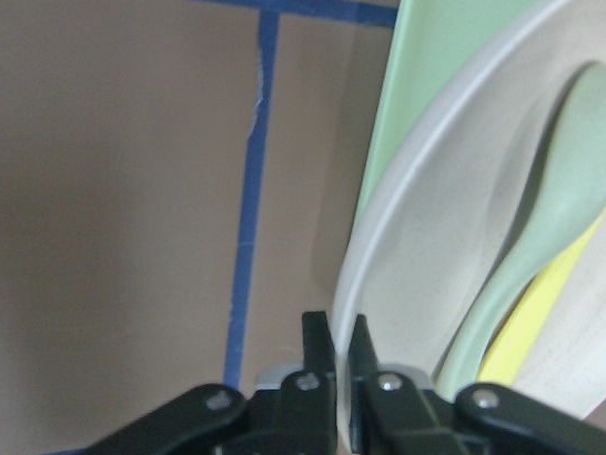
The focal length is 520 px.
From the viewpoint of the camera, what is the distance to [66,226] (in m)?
0.238

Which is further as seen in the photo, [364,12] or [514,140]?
[364,12]

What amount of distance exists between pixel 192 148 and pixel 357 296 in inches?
5.28

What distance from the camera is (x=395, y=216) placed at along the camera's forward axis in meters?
0.147

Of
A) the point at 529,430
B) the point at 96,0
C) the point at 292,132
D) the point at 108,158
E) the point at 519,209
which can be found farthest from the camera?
the point at 292,132

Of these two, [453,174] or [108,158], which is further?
[108,158]

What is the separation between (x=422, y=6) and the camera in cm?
26.0

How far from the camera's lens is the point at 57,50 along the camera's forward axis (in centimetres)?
21.3

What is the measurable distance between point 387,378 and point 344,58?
0.186m

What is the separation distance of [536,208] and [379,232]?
0.257ft

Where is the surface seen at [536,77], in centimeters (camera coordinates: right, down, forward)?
(7.0, -4.5, 15.5)

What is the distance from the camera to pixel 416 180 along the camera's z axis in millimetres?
146

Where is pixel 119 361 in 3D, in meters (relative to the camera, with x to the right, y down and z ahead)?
(-0.096, 0.070, 0.271)

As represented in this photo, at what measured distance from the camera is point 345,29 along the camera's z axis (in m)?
0.253

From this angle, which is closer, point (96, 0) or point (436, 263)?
point (436, 263)

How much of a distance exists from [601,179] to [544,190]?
0.020 meters

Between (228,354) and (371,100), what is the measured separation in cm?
16.0

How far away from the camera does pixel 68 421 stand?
0.894 feet

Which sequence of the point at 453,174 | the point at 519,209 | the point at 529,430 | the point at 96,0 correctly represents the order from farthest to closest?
the point at 96,0
the point at 519,209
the point at 453,174
the point at 529,430

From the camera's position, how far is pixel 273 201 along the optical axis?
0.889 feet

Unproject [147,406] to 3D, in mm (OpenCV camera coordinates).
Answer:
(-86, 99, 287)

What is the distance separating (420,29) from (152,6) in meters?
0.132

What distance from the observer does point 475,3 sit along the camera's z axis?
0.272 m
